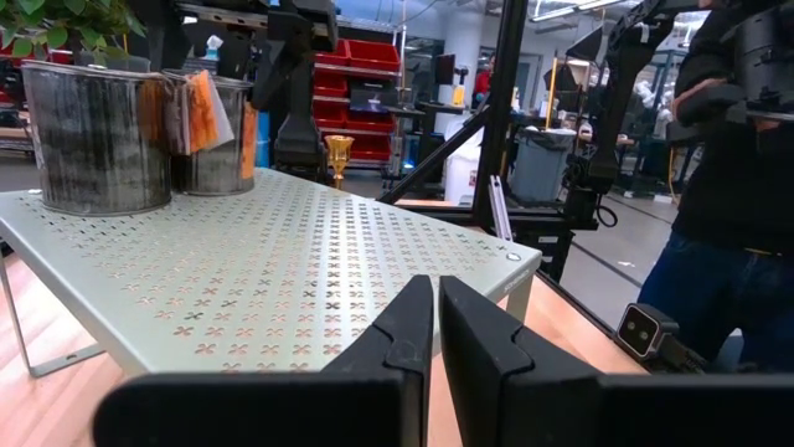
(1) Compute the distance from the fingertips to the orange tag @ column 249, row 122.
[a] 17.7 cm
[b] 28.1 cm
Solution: [b]
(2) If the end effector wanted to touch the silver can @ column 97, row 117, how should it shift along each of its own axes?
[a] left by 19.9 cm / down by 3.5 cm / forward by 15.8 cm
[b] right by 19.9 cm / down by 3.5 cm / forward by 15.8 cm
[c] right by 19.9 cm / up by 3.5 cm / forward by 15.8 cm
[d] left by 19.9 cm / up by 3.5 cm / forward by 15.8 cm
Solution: [d]
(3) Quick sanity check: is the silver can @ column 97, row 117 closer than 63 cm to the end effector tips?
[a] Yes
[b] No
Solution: [a]
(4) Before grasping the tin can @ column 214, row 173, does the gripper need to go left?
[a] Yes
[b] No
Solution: [a]
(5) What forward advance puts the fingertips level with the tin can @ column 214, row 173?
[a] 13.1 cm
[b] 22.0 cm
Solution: [b]
